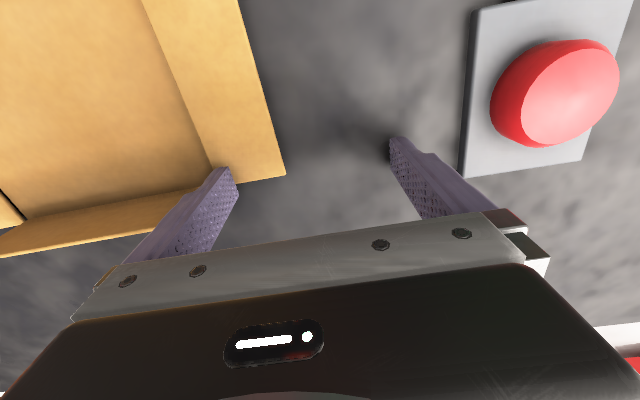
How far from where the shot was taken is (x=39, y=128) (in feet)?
0.564

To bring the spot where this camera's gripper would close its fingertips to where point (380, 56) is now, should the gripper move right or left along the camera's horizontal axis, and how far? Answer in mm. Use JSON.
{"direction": "right", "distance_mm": 43}

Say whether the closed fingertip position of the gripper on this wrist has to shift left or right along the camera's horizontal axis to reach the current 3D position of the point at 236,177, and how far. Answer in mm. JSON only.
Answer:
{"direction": "left", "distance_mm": 53}

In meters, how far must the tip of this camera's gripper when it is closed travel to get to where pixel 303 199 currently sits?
0.029

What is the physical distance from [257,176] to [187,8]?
10.0 centimetres

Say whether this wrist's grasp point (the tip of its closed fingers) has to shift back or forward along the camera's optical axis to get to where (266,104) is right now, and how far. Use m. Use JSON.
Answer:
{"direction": "back", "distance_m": 0.021}

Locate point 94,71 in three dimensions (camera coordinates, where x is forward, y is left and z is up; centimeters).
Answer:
(15.6, 13.4, 7.6)

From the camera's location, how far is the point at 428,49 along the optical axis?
0.507 ft

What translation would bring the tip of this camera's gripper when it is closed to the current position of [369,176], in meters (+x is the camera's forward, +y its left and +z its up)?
(0.009, -0.043, -0.005)

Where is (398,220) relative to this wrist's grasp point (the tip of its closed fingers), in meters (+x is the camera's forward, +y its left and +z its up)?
(0.029, -0.070, -0.039)

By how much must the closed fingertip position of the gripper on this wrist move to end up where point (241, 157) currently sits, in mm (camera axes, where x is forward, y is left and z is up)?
(-5, 47, 7)

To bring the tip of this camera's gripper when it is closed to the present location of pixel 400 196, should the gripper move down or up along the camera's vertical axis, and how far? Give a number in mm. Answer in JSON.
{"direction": "down", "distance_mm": 20}

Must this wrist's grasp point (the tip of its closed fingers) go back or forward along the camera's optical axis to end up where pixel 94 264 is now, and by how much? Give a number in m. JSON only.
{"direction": "forward", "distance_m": 0.048}

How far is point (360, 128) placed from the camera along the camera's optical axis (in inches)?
6.95

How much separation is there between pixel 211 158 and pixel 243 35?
0.078 metres

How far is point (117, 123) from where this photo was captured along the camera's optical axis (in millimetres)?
171

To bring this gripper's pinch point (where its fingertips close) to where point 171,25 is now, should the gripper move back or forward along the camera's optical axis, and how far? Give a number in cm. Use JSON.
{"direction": "back", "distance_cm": 4.2}

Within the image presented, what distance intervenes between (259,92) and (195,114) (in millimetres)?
44

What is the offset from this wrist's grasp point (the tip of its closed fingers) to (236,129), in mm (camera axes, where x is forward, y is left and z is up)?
(-14, 47, 23)

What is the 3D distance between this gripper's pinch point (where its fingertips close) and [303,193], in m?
0.024
